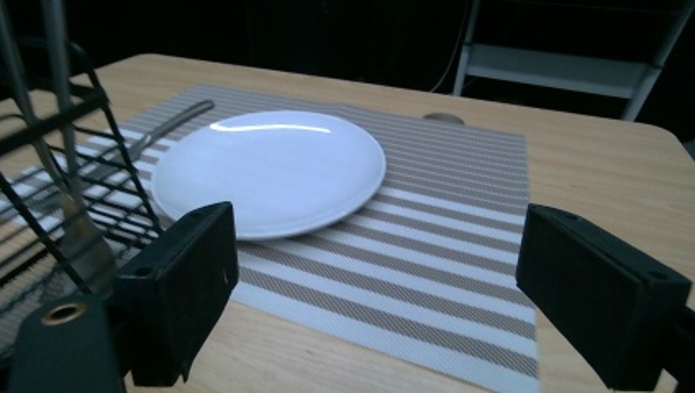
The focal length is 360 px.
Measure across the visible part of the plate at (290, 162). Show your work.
True size ≈ 19.4 cm
Edge pixels: (153, 176), (384, 176)
Size in pixels = 384 - 153 = 231 px
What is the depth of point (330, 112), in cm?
44.1
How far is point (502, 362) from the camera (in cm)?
19.1
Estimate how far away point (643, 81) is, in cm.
142.5
